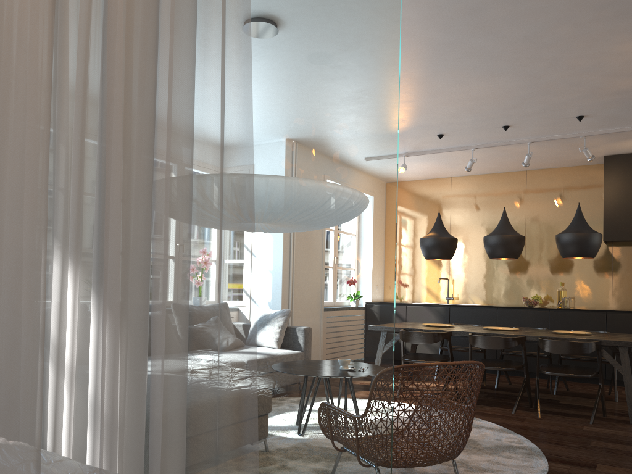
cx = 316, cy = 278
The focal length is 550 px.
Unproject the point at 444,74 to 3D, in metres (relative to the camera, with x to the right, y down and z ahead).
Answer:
(1.03, -1.63, 4.36)

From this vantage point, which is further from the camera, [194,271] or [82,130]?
[194,271]

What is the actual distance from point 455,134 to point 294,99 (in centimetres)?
436

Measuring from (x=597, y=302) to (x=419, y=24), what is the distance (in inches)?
200

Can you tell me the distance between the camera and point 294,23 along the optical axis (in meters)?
2.08

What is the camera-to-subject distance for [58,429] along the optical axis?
0.81 metres

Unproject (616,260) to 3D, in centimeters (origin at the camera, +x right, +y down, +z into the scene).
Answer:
(387, -22, 704)

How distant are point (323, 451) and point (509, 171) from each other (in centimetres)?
676

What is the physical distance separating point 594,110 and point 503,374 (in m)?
3.44

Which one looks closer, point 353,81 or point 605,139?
point 353,81

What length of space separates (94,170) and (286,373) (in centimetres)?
133

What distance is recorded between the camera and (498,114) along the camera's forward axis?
5.29 meters

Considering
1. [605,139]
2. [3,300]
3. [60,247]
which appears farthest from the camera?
[605,139]

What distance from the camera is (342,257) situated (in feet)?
6.35

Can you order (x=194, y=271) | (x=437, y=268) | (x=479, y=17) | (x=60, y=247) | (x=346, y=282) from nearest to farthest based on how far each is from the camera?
(x=60, y=247) < (x=194, y=271) < (x=346, y=282) < (x=479, y=17) < (x=437, y=268)

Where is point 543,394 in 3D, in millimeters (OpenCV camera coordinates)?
(2393, 1227, 5742)

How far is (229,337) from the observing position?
1.14 metres

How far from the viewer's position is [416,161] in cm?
727

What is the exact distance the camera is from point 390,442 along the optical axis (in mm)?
1819

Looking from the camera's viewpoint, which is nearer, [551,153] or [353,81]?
[353,81]

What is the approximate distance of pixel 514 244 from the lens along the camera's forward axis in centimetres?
545

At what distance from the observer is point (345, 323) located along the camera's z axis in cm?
192

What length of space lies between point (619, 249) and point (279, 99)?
251 inches
